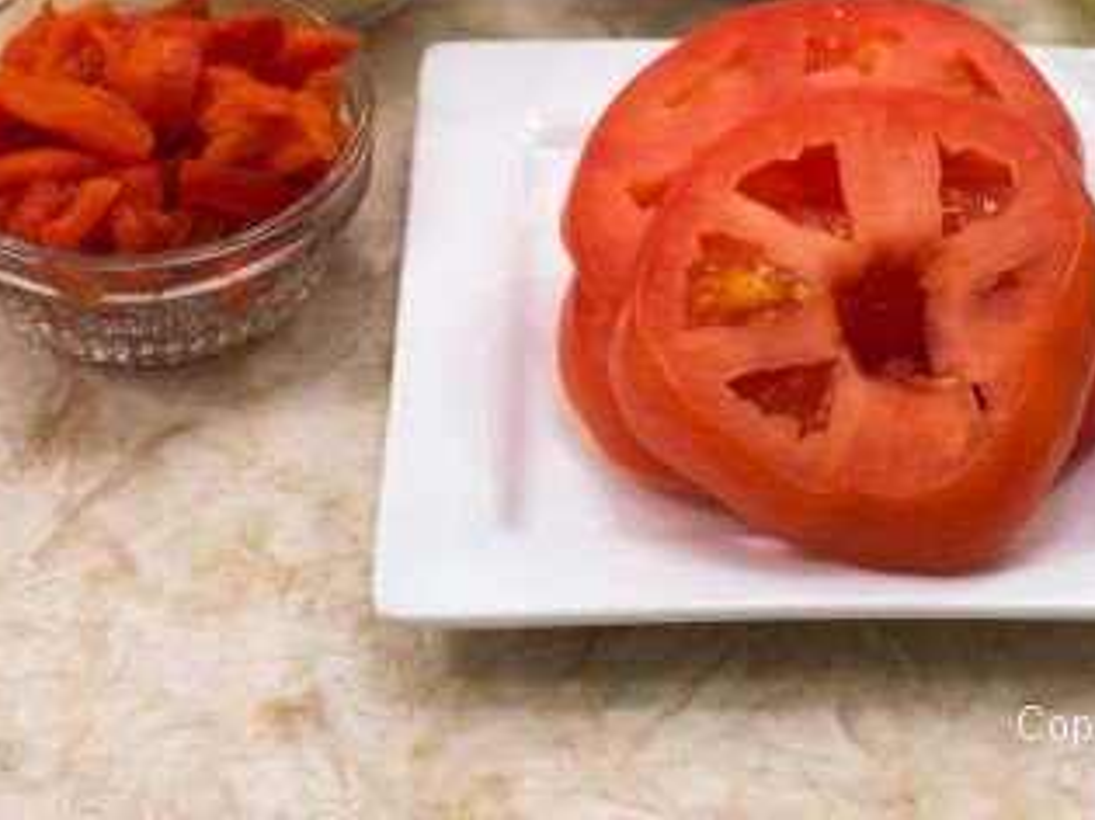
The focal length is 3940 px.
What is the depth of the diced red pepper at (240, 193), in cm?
73.1
